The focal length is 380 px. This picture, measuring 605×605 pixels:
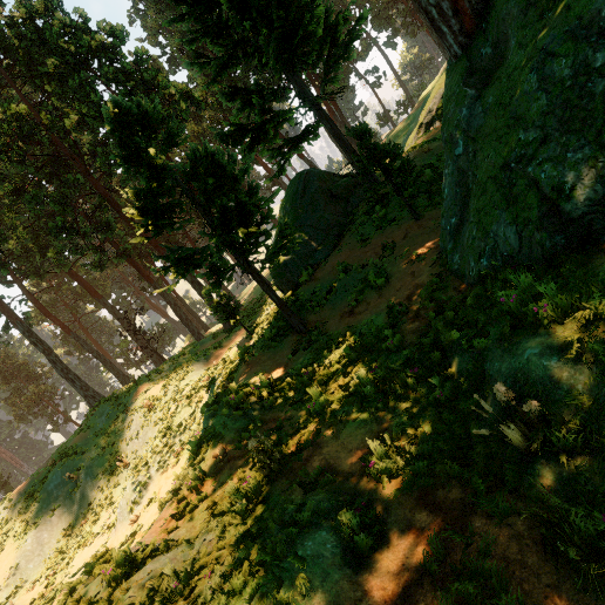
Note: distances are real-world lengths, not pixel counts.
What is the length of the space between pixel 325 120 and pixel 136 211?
892 centimetres

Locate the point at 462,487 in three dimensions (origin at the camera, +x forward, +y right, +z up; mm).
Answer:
(4550, 1832, -2106)

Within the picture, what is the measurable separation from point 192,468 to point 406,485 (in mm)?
5623

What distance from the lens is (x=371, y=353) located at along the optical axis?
8.59 meters

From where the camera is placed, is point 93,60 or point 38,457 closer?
point 93,60

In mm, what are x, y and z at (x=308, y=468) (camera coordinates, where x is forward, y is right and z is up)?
(6449, 94, -2733)

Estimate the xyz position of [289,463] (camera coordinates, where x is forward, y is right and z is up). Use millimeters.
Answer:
(7055, -260, -2914)

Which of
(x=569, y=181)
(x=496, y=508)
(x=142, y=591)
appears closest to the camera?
(x=496, y=508)

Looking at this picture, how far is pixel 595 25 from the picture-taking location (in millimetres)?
5166

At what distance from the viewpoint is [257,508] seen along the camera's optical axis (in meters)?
6.51

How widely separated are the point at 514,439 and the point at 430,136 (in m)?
20.2

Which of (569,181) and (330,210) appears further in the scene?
(330,210)

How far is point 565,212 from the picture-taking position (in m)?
5.30

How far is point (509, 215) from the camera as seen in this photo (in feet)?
20.9

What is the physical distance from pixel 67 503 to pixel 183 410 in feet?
34.5

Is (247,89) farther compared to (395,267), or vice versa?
(247,89)

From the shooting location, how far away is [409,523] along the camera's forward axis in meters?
4.63

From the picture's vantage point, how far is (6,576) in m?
18.5

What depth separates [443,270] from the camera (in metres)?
9.14

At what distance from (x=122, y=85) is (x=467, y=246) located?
2385 centimetres

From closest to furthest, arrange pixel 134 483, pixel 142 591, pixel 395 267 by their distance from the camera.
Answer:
pixel 142 591
pixel 395 267
pixel 134 483

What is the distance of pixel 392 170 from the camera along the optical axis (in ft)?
39.6

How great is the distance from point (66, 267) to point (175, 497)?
3772 centimetres
